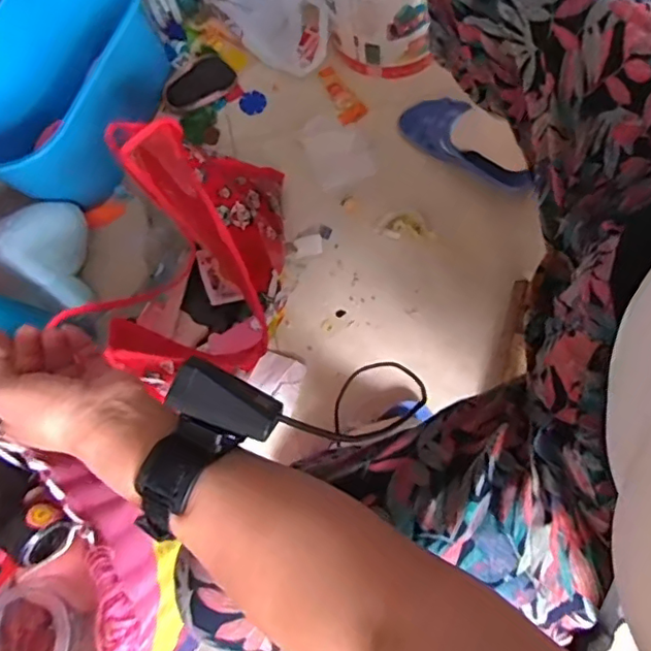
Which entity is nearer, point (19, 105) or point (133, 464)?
point (133, 464)

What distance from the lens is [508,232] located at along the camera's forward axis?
89.7 cm

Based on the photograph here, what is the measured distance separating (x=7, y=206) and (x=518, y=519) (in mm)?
1000

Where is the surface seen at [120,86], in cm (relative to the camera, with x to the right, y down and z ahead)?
(-32.7, -38.9, 95.2)

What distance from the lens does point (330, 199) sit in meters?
0.96

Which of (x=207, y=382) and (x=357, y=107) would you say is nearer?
(x=207, y=382)

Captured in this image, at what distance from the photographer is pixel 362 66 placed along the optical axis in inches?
39.54

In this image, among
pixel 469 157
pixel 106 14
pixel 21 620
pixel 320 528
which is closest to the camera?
pixel 320 528

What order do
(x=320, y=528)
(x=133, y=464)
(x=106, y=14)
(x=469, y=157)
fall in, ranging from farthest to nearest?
1. (x=106, y=14)
2. (x=469, y=157)
3. (x=133, y=464)
4. (x=320, y=528)

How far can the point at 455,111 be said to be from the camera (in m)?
0.92

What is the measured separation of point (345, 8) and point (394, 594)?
0.85 m

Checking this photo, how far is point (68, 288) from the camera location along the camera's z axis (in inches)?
37.56

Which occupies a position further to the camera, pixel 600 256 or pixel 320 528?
pixel 600 256

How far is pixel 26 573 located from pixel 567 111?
23.94 inches

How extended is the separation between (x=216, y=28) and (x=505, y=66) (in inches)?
28.68

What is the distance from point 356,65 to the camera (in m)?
1.01

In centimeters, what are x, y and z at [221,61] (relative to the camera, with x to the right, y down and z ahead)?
(-18.4, -47.6, 103.5)

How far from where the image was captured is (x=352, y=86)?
1001mm

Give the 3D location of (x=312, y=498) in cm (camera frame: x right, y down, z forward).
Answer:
(-0.6, 10.4, 36.6)

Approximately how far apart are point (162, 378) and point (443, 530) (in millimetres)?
435

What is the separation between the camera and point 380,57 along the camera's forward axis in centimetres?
95.0

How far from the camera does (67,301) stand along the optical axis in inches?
37.56

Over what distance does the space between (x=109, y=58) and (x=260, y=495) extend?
2.766 ft
